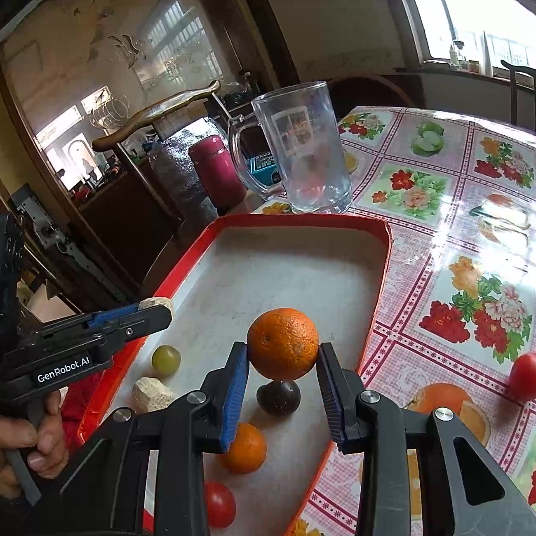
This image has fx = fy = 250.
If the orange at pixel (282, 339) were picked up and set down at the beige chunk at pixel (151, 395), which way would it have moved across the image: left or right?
left
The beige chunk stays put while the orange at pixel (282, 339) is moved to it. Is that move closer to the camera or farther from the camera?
farther
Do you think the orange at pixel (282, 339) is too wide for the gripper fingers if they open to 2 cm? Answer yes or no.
yes
